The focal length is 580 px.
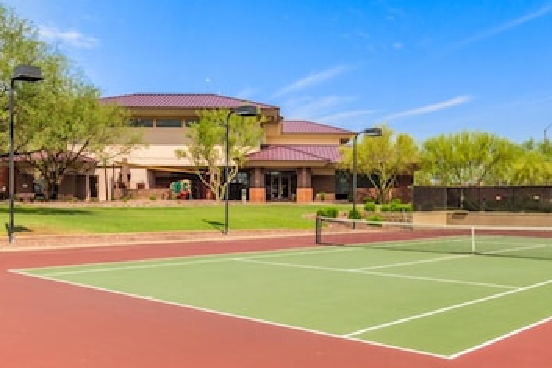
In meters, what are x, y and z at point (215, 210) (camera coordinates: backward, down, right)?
(-38.58, 1.80, -4.02)

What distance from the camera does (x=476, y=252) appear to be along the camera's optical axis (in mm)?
20566

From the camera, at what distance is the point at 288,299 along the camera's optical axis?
441 inches

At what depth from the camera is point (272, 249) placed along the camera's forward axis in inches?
881

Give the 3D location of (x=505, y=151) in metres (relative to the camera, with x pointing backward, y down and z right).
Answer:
(-44.91, -2.58, 18.25)

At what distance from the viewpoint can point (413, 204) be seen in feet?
129

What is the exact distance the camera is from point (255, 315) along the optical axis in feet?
31.7

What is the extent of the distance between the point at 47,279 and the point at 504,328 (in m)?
10.6

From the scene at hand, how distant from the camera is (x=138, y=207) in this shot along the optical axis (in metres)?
40.1

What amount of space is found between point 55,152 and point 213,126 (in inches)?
469

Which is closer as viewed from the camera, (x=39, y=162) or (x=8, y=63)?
(x=8, y=63)

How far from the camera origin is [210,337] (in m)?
8.05

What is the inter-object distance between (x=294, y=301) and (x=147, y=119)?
161 feet

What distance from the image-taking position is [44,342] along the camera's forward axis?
784 cm

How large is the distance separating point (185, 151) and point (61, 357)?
158 feet

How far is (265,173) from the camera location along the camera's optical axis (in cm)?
5448

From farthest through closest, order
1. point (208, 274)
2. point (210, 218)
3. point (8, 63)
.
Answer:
point (210, 218) → point (8, 63) → point (208, 274)

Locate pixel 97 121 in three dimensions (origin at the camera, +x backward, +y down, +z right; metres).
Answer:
(-42.04, -4.42, -12.66)

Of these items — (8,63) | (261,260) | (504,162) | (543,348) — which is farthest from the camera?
(504,162)

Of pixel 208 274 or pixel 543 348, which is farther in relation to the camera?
pixel 208 274

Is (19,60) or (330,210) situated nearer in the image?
(19,60)

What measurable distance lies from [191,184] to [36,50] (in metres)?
27.4

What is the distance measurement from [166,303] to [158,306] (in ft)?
1.10
